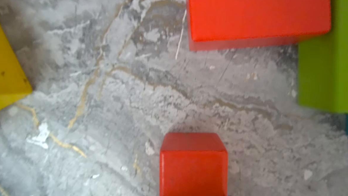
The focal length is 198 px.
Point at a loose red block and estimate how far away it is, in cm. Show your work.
Location: (256, 1)
Edges: (187, 8), (330, 0)
Span in pixels = √((330 − 187)² + (8 − 0)²) = 143 px
True span ≈ 6.1 cm
Depth = focal length × true span / span in pixels = 198 × 6.1 / 143 = 8.4 cm
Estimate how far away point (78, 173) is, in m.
0.11
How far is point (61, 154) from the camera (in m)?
0.11
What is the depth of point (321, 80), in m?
0.09
